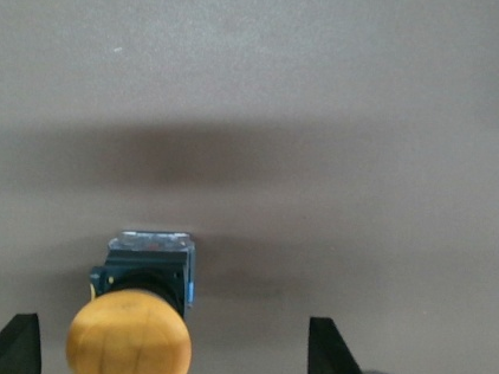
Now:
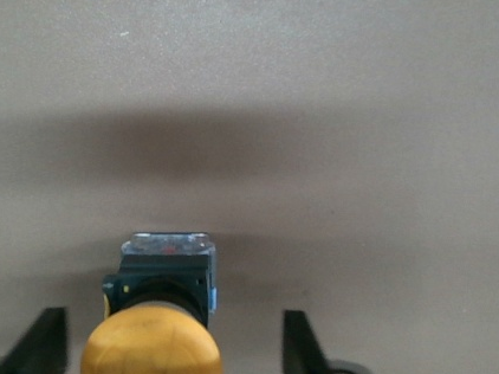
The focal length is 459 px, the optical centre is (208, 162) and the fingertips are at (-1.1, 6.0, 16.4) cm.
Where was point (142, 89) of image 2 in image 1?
[133, 100]
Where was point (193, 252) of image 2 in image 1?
[174, 249]
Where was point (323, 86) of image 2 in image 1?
[297, 102]
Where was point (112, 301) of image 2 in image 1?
[98, 290]
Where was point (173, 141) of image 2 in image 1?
[160, 148]
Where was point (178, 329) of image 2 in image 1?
[152, 312]
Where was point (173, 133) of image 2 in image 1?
[160, 141]
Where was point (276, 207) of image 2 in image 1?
[252, 211]
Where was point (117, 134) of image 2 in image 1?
[109, 140]
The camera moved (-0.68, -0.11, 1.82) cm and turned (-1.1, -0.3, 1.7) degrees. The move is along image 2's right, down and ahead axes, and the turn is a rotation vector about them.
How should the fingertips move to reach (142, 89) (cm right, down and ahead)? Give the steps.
Same point in image 1: (133, 100)
Lens distortion: small
With the camera's turn undone = (133, 100) rotated by (1.1, 0.3, -1.7) degrees = (133, 93)
Parallax in x = 133 - 142 = -9 px, too small to triangulate
Estimated depth ~ 18.5 cm
Right of the camera = (x - centre x) * depth / focal length = (142 - 208) * 18.5 / 459 = -2.7 cm
Down from the camera = (y - centre y) * depth / focal length = (89 - 162) * 18.5 / 459 = -2.9 cm
Offset = (right, down, depth) - fingertips = (-2.7, -2.9, 18.5) - (-1.1, 6.0, 16.4) = (-1.6, -8.9, 2.1) cm
Would closing now pinch that exact spot? no
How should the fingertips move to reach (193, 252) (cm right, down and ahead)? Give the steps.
Same point in image 1: (174, 249)
Lens distortion: small
With the camera's turn undone = (174, 249) rotated by (1.1, 0.3, -1.7) degrees = (179, 241)
Parallax in x = 179 - 193 = -14 px
Pixels from centre = 179 - 208 = -29 px
Depth = (focal length * move right - pixels from centre * move ahead) / parallax = (459 * (-0.68) - (-29) * 1.82) / (-14) = (-312.12 - (-52.78)) / (-14) = -259.34 / (-14) = 18.5 cm
Right of the camera = (x - centre x) * depth / focal length = (193 - 208) * 18.5 / 459 = -0.6 cm
Down from the camera = (y - centre y) * depth / focal length = (252 - 162) * 18.5 / 459 = 3.6 cm
Offset = (right, down, depth) - fingertips = (-0.6, 3.6, 18.5) - (-1.1, 6.0, 16.4) = (0.5, -2.4, 2.1) cm
Would closing now pinch that exact spot? no
